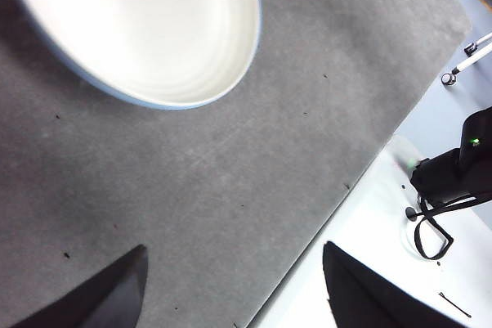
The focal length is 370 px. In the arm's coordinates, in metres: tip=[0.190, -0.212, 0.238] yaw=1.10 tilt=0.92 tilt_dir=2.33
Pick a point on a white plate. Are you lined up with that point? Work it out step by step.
White plate: pixel (163, 38)
Going straight down, the gripper lands at: (132, 319)
Offset right in the picture ~ -0.011 m (measured in the arm's xy plane; from this camera angle, the point appears right of the landing spot)
Offset up in the picture ~ 0.247 m
Picture right, in the arm's axes = (cos(yaw), sin(yaw)) = (cos(1.10), sin(1.10)) = (0.454, 0.891)
Picture up, in the arm's axes = (-sin(yaw), cos(yaw)) = (-0.891, 0.454)
Move = offset right * picture right + offset up * picture up = -0.011 * (0.454, 0.891) + 0.247 * (-0.891, 0.454) = (-0.225, 0.102) m
New position = tip + move = (0.190, -0.212) + (-0.225, 0.102) = (-0.035, -0.110) m
Distance to move = sqrt((-0.225)**2 + 0.102**2) = 0.247 m
Lined up (within 0.02 m)? 0.247 >= 0.02, so no
